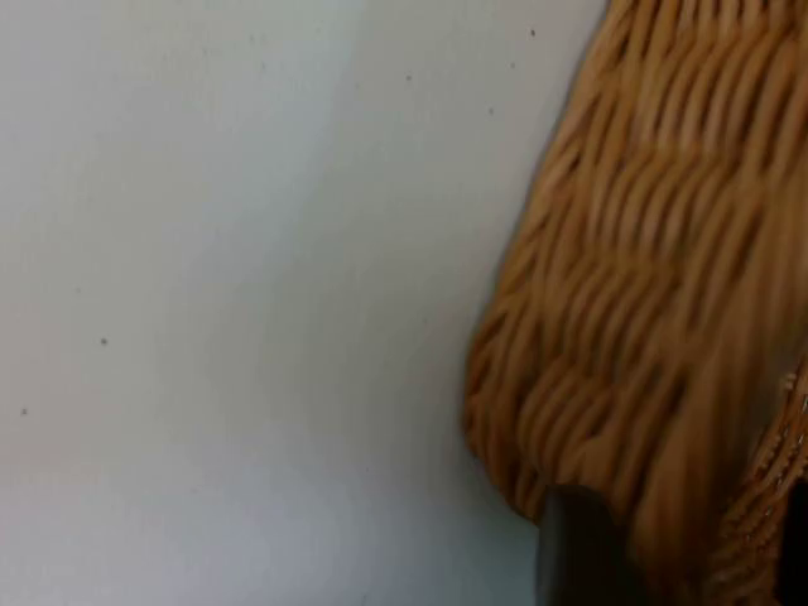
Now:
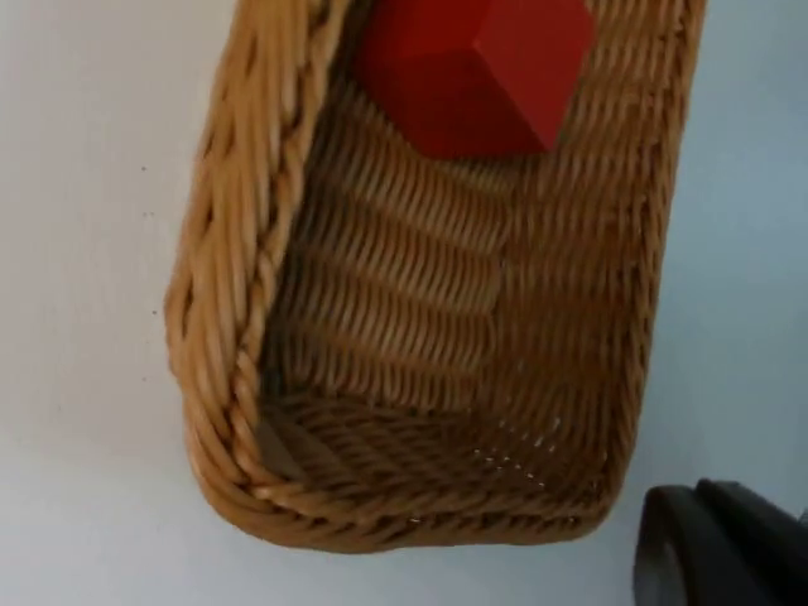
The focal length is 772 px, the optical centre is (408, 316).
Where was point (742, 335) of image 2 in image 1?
out of view
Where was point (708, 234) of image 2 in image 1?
out of view
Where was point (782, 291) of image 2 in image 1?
out of view
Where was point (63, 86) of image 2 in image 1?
out of view
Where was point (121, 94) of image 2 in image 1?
out of view
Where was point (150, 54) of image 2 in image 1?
out of view
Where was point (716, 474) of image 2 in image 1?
out of view
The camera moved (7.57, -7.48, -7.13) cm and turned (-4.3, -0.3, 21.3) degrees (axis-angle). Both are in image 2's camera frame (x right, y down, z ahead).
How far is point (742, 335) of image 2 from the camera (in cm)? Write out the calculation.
In image 1: out of view, so can't triangulate
Depth by eye ≈ 53.8 cm
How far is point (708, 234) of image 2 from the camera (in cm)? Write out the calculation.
In image 1: out of view, so can't triangulate
Depth by eye ≈ 49.5 cm
